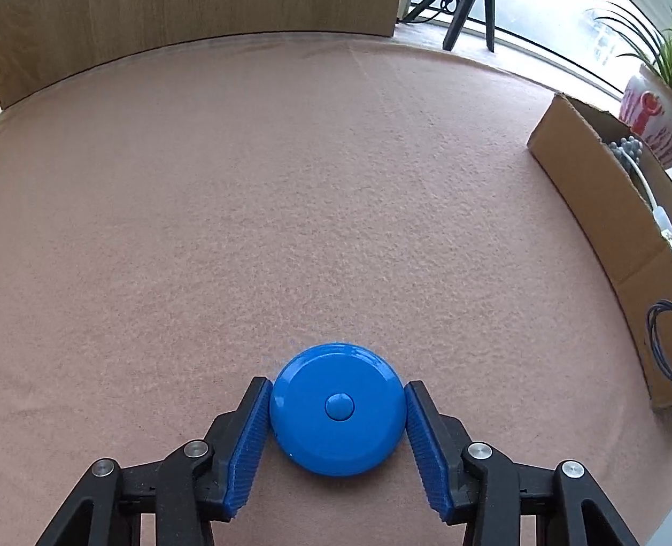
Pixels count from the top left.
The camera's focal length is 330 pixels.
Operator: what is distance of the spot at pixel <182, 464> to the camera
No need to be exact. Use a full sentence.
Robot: From the viewpoint of this photo, the spot at pixel <182, 464> is 63 millimetres away.
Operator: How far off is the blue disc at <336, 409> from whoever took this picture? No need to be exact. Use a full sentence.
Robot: The depth of the blue disc at <336, 409> is 102 millimetres.
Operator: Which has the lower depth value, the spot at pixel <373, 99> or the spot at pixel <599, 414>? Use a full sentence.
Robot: Out of the spot at pixel <373, 99> and the spot at pixel <599, 414>, closest to the camera is the spot at pixel <599, 414>.
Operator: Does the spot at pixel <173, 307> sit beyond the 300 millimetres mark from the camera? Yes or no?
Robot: No.
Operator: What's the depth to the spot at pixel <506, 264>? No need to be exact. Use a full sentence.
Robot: The spot at pixel <506, 264> sits 172 millimetres from the camera.
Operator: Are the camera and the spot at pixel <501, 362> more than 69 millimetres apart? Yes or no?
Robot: Yes.
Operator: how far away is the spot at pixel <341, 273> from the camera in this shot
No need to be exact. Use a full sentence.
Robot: In camera coordinates, the spot at pixel <341, 273> has a depth of 153 millimetres.
